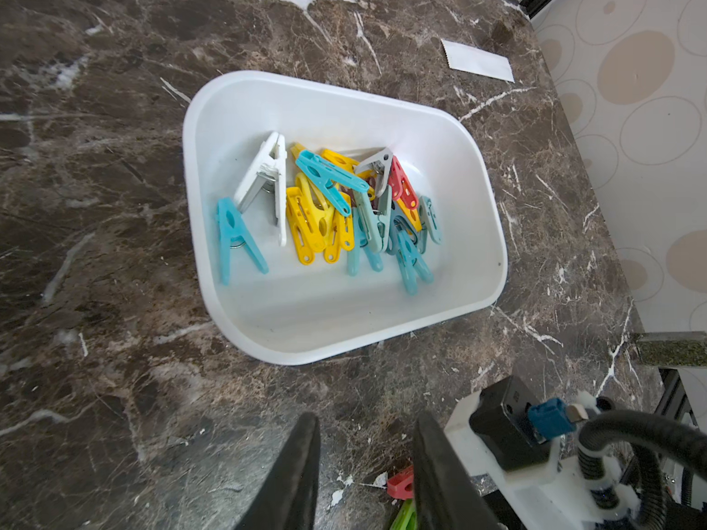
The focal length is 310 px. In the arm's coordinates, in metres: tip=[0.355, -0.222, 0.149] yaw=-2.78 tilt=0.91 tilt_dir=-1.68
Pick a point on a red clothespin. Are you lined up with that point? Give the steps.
Red clothespin: at (402, 481)
Going straight down, the gripper lands at: (262, 393)
Gap right in the image ≈ 0.108 m
Gap up in the image ≈ -0.062 m
Image right, in the arm's axes = (cos(yaw), sin(yaw)) = (cos(-2.78), sin(-2.78)) = (-0.935, -0.354)
Image up, in the arm's axes = (-sin(yaw), cos(yaw)) = (0.354, -0.935)
Move = gap right · image right + gap up · image up = 0.108 · (-0.935, -0.354) + (-0.062) · (0.354, -0.935) = (-0.123, 0.020) m
Goal = tip + move = (0.355, -0.222) + (-0.123, 0.020) = (0.232, -0.202) m
Length of the move = √((-0.123)² + 0.020²) = 0.125 m
Lined up (within 0.02 m)? 0.125 ≥ 0.02, so no
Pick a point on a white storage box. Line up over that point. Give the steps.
White storage box: at (301, 314)
Going straight down, the gripper lands at: (262, 393)
Gap right in the image ≈ 0.022 m
Gap up in the image ≈ 0.050 m
Image right, in the arm's axes = (cos(yaw), sin(yaw)) = (cos(-2.78), sin(-2.78)) = (-0.935, -0.354)
Image up, in the arm's axes = (-sin(yaw), cos(yaw)) = (0.354, -0.935)
Move = gap right · image right + gap up · image up = 0.022 · (-0.935, -0.354) + 0.050 · (0.354, -0.935) = (-0.003, -0.055) m
Goal = tip + move = (0.355, -0.222) + (-0.003, -0.055) = (0.352, -0.277) m
Length of the move = √((-0.003)² + (-0.055)²) = 0.055 m
Lined up before moving (within 0.02 m)? 0.055 ≥ 0.02, so no
